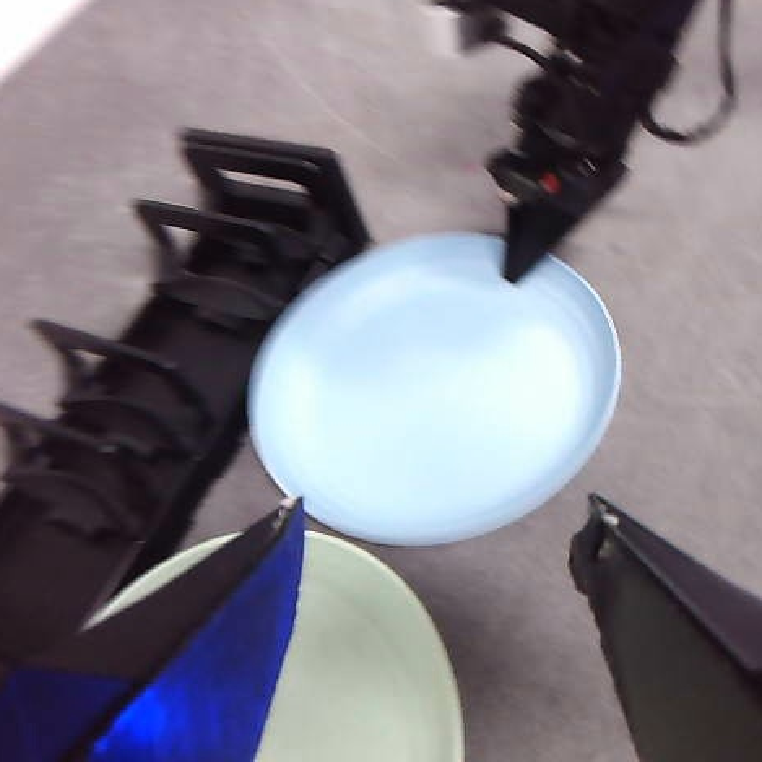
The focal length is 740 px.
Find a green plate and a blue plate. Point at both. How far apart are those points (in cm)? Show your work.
Green plate: pixel (364, 688), depth ≈ 33.8 cm
Blue plate: pixel (429, 395), depth ≈ 42.0 cm
Gap across the image ≈ 13.4 cm
Depth gap = 42.0 - 33.8 = 8.2 cm
Total distance = √(gap across the image² + depth gap²) = √(13.4² + 8.2²) = 15.7 cm
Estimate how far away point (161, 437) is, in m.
0.414
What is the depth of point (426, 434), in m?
0.407
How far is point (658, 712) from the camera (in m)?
0.100
